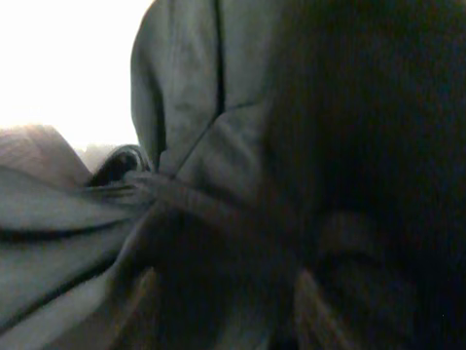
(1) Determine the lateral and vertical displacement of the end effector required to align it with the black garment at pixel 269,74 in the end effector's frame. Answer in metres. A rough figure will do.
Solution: Right by 0.02 m, up by 0.05 m
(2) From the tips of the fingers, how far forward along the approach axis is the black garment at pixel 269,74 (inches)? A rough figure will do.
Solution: Approx. 3 in
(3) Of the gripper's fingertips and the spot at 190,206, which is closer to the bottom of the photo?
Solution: The gripper's fingertips
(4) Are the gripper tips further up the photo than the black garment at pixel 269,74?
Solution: No
